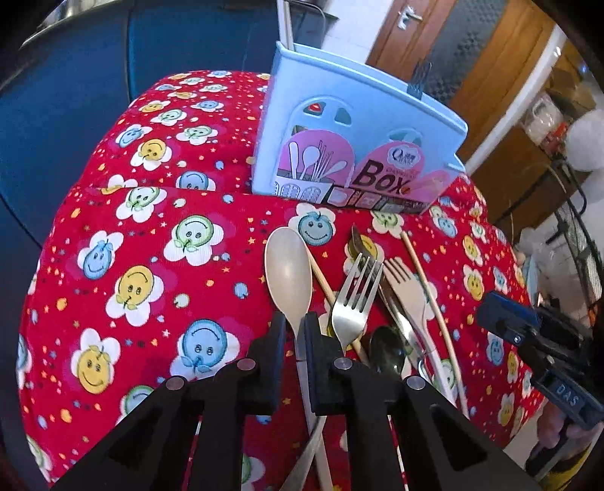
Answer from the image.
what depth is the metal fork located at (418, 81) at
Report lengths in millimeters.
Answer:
The metal fork located at (418, 81) sits about 129 mm away.
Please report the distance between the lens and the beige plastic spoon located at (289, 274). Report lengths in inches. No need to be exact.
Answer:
Roughly 5 in.
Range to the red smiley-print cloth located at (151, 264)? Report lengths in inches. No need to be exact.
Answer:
Roughly 5 in from the viewpoint.
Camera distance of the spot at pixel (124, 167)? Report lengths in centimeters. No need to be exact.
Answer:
16 cm, roughly.
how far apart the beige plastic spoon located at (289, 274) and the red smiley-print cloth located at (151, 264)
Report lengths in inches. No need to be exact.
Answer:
My estimate is 3 in.
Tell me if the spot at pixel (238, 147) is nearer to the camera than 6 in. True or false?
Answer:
False
